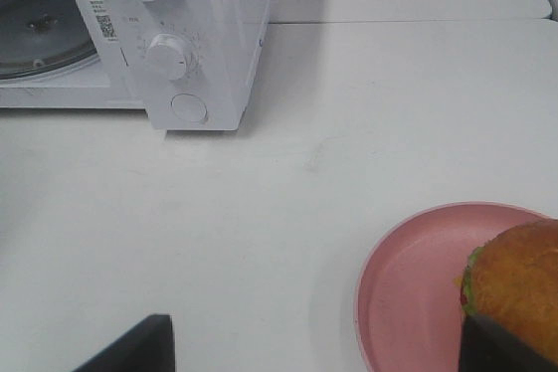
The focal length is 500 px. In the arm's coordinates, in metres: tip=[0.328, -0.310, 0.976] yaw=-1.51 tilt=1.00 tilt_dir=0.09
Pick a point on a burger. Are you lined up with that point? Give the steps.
Burger: at (552, 294)
Spot straight below the gripper: below the picture
Gap right in the picture ≈ 0.132 m
Gap up in the picture ≈ 0.087 m
Picture right, in the arm's axes = (cos(yaw), sin(yaw)) = (cos(-1.51), sin(-1.51)) = (0.061, -0.998)
Picture up, in the arm's axes = (-sin(yaw), cos(yaw)) = (0.998, 0.061)
Move = gap right × picture right + gap up × picture up = 0.132 × (0.061, -0.998) + 0.087 × (0.998, 0.061) = (0.095, -0.126) m
New position = tip + move = (0.328, -0.310) + (0.095, -0.126) = (0.423, -0.436) m
Length of the move = √(0.095² + (-0.126)²) = 0.158 m
Lined up (within 0.02 m)? 0.158 ≥ 0.02, so no
